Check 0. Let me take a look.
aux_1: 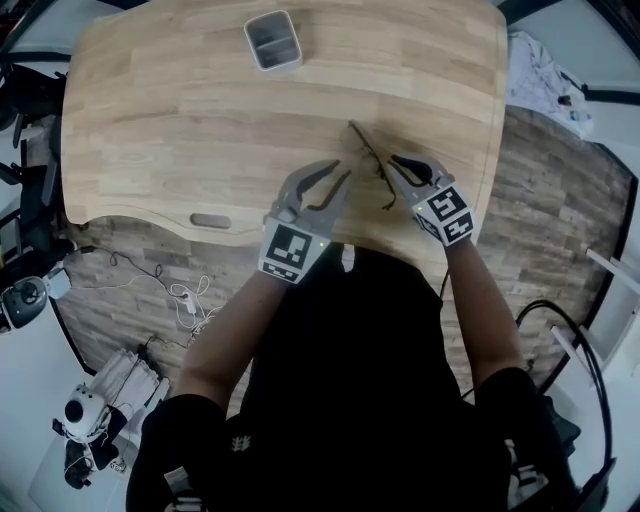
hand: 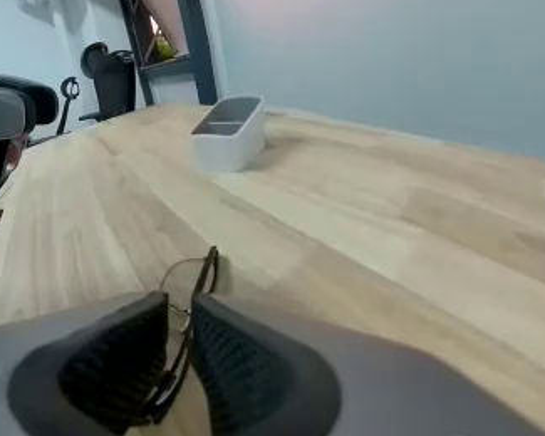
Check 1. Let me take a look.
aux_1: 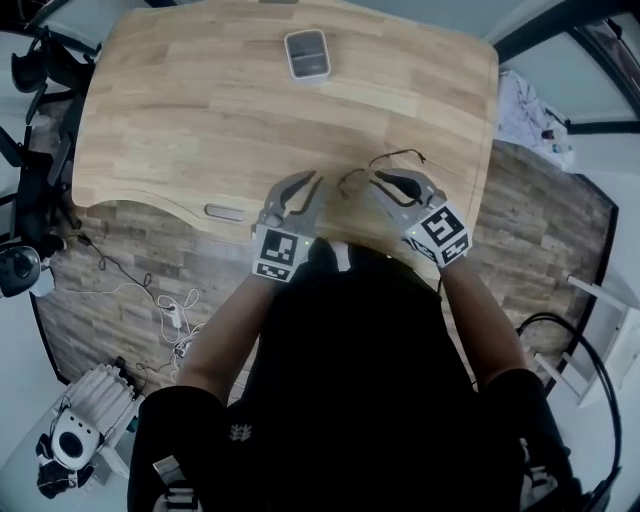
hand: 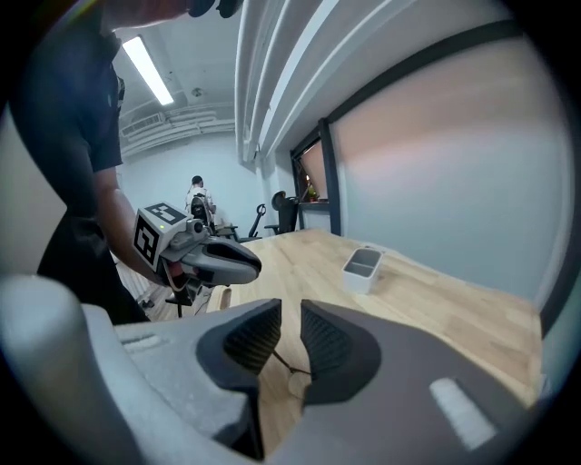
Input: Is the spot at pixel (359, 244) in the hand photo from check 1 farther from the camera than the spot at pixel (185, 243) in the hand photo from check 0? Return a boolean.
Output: True
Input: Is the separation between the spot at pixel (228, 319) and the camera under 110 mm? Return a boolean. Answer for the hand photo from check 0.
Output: True
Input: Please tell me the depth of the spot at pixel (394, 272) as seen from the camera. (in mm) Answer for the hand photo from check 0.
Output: 224
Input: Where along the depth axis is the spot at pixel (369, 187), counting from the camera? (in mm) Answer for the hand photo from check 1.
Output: 1006
